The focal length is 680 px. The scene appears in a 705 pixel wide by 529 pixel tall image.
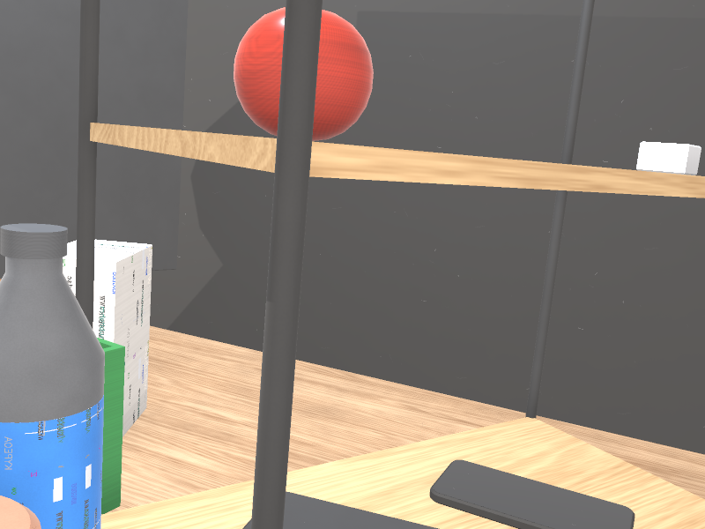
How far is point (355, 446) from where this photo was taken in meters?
0.621

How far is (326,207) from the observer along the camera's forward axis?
88.0cm

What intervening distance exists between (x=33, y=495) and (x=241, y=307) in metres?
0.630

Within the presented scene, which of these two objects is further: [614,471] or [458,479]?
[614,471]

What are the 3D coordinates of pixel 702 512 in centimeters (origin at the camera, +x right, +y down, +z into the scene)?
(27.6, 19.5, 53.3)

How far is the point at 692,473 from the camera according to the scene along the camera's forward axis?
0.626m

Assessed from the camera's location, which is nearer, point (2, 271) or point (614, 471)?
point (614, 471)

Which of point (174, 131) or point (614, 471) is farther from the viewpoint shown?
point (614, 471)

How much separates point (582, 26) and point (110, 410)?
1.729ft

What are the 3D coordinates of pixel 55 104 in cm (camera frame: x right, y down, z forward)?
(-31.0, -16.7, 70.8)

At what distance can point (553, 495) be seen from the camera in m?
0.522

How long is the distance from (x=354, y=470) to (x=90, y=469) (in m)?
0.254

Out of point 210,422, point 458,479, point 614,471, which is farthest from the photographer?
point 210,422

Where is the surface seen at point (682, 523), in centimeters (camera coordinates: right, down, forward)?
(25.0, 19.6, 51.5)

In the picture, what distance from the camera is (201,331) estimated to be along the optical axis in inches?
38.89

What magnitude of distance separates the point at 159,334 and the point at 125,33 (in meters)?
0.385

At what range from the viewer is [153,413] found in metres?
0.654

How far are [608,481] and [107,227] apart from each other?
1.892ft

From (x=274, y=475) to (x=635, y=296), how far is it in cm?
62.0

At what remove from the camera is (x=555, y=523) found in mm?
483

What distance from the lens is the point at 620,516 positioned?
0.500 metres

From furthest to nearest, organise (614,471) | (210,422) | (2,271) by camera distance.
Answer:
(2,271), (210,422), (614,471)

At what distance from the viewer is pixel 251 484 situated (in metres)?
0.516
